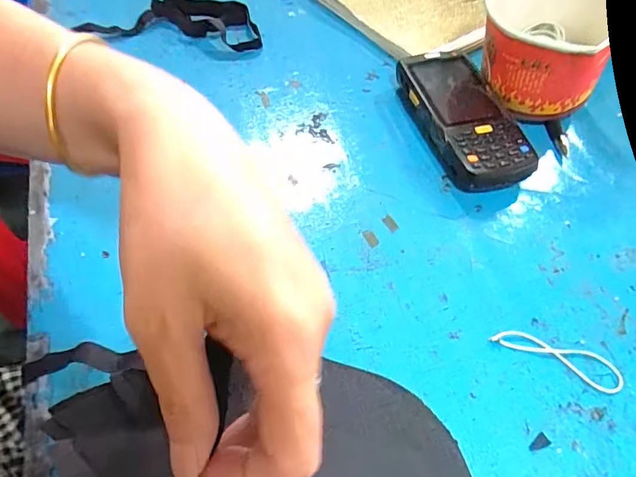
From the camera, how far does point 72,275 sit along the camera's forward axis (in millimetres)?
291

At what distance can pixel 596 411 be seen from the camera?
266 millimetres

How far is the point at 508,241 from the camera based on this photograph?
1.099 ft

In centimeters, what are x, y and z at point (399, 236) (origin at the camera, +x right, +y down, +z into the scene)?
(5.9, -0.2, 32.7)

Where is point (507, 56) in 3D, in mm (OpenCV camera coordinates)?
(154, -148, 365)

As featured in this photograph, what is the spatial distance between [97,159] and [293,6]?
15.23 inches

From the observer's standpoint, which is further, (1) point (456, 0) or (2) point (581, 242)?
(1) point (456, 0)

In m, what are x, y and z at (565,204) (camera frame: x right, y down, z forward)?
(0.200, -0.028, 0.363)

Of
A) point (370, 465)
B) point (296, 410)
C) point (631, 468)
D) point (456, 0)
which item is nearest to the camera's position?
point (296, 410)

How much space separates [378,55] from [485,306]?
282 mm

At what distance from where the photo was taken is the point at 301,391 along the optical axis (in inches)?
5.47

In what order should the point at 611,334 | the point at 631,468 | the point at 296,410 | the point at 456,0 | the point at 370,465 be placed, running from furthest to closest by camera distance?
the point at 456,0, the point at 611,334, the point at 631,468, the point at 370,465, the point at 296,410

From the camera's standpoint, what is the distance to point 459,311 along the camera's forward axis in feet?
0.977

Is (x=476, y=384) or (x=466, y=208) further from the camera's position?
(x=466, y=208)

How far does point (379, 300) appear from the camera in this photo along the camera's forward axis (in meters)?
0.298

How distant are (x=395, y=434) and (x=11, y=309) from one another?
985 mm

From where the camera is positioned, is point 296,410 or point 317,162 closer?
point 296,410

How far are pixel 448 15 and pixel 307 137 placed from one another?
25.5 cm

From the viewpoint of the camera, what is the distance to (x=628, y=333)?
11.75 inches

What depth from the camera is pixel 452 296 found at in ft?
0.994

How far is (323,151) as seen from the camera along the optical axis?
0.371 meters

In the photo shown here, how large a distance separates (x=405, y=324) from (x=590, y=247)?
6.47 inches

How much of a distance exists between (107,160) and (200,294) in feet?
0.267
